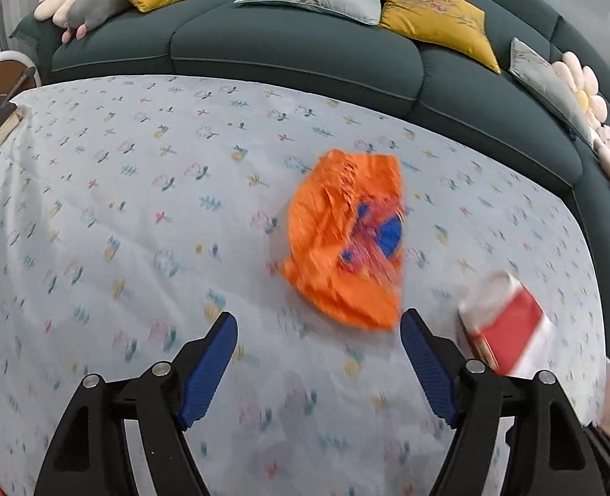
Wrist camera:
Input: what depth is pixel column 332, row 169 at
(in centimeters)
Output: I'd say 20.3 cm.
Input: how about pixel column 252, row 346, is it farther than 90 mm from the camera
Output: Yep.
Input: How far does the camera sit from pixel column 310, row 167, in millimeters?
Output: Depth: 233 mm.
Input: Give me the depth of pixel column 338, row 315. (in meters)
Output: 0.160 m, roughly.
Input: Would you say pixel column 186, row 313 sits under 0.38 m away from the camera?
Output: Yep.
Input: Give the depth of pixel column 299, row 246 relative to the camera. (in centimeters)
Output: It's about 16.6 cm away.
